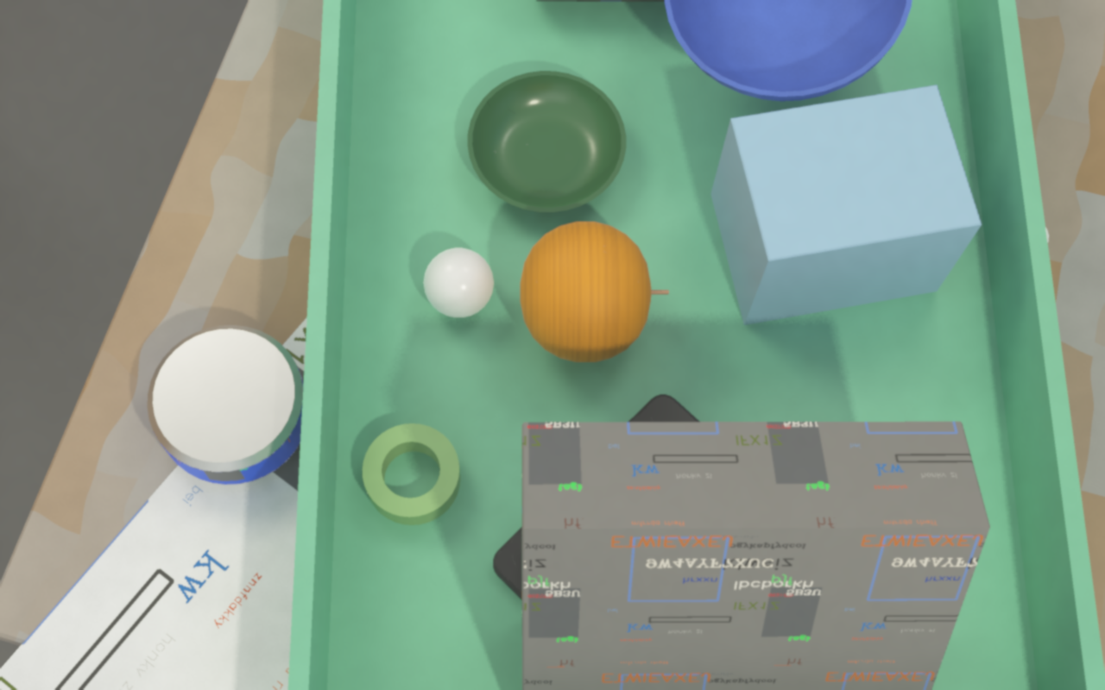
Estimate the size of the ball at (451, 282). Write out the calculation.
True size ≈ 3.9 cm
Edge pixels: (424, 282), (493, 282)
Size in the image = 493 - 424 = 69 px
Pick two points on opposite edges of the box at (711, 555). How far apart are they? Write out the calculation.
True size ≈ 20.5 cm
Edge pixels: (522, 555), (979, 555)
Size in the image = 979 - 522 = 457 px
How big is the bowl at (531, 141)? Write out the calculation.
True size ≈ 9.4 cm
Edge pixels: (467, 141), (625, 141)
Size in the image = 625 - 467 = 158 px
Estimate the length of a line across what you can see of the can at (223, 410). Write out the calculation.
True size ≈ 8.7 cm
Edge pixels: (220, 483), (228, 325)
Size in the image = √((228 - 220)² + (483 - 325)²) = 158 px
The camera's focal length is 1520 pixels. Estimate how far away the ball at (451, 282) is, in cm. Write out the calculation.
Distance = focal length · true size / size in the image = 1520 · 3.9 / 69 = 85.9 cm
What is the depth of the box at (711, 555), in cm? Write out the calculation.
Distance = focal length · true size / size in the image = 1520 · 20.5 / 457 = 68.2 cm
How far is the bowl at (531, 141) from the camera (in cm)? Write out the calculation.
Distance = focal length · true size / size in the image = 1520 · 9.4 / 158 = 90.4 cm
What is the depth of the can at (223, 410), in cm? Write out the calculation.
Distance = focal length · true size / size in the image = 1520 · 8.7 / 158 = 83.7 cm
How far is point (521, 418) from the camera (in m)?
0.86
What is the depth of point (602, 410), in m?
0.87
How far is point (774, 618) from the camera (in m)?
0.72
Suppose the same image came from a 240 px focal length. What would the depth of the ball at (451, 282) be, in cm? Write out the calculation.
Distance = focal length · true size / size in the image = 240 · 3.9 / 69 = 13.6 cm
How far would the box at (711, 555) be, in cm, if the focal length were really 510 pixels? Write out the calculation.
Distance = focal length · true size / size in the image = 510 · 20.5 / 457 = 22.9 cm
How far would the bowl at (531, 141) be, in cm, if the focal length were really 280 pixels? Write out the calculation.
Distance = focal length · true size / size in the image = 280 · 9.4 / 158 = 16.7 cm
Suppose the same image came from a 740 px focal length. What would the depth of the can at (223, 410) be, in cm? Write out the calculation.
Distance = focal length · true size / size in the image = 740 · 8.7 / 158 = 40.7 cm
